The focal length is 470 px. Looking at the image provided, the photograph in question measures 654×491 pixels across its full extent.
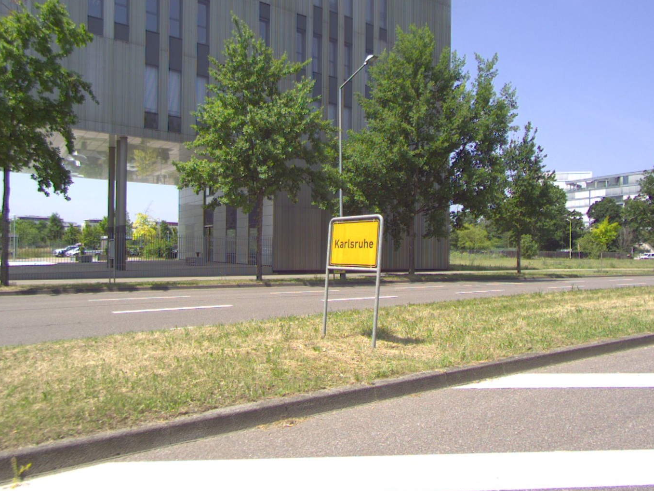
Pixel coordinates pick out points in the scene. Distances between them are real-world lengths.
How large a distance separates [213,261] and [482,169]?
55.9ft

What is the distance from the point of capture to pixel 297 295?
46.6 ft

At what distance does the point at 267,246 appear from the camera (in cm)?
2983

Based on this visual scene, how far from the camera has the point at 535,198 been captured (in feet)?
106

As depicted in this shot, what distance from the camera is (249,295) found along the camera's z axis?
1407 centimetres

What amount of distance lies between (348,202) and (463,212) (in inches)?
316

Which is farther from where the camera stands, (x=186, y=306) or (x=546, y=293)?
(x=546, y=293)

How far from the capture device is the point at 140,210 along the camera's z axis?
2003 inches

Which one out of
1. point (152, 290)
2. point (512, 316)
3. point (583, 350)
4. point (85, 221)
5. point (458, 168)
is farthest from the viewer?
point (85, 221)

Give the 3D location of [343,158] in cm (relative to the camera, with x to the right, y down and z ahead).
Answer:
(86, -453, 2600)

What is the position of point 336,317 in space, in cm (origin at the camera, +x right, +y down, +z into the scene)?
(15, 122, 839)

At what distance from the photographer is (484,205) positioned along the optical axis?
34429 millimetres

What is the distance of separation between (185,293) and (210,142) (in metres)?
9.58

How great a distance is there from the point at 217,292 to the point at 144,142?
1507 cm

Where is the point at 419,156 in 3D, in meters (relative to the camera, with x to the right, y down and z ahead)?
(4.55, -4.26, 24.32)

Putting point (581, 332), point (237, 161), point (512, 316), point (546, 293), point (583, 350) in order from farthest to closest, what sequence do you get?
point (237, 161)
point (546, 293)
point (512, 316)
point (581, 332)
point (583, 350)

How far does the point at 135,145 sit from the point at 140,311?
20.0 metres

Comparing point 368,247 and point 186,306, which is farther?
point 186,306

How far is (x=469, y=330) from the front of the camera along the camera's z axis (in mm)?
7455

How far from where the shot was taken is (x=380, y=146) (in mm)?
24173

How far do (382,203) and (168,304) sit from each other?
20257 mm

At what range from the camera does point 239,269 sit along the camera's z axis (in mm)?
28191

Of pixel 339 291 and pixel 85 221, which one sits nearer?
pixel 339 291
